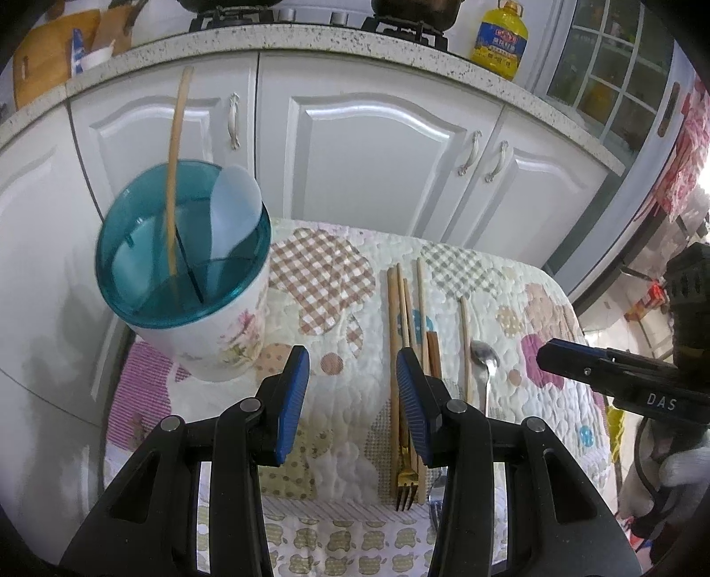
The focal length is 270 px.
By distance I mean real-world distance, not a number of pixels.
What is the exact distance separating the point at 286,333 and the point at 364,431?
11.2cm

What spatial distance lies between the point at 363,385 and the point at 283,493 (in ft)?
0.383

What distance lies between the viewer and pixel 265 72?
31.7 cm

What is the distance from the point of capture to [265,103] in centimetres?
36.2

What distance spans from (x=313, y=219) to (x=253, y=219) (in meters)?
0.430

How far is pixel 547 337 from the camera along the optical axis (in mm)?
299

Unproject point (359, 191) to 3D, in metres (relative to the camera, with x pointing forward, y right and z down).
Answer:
(0.527, 0.015, -0.200)

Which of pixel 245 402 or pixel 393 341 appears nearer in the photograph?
pixel 245 402

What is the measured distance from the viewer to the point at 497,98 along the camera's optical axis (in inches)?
14.02

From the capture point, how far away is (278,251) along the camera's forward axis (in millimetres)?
307

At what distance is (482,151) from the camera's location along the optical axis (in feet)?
1.492

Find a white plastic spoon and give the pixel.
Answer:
[235, 209]

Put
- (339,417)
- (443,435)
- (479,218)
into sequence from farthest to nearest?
(479,218) → (339,417) → (443,435)

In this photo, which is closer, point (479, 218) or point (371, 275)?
point (371, 275)

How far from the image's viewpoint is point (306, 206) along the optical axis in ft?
1.798

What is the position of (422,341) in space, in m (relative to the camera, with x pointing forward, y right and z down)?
(0.260, 0.070, 0.051)

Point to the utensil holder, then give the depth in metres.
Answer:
(209, 337), 0.137 metres

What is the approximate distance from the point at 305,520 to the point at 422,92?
1.877 ft

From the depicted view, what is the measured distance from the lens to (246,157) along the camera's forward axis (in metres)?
0.439

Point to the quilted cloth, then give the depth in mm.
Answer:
(546, 311), 329 mm
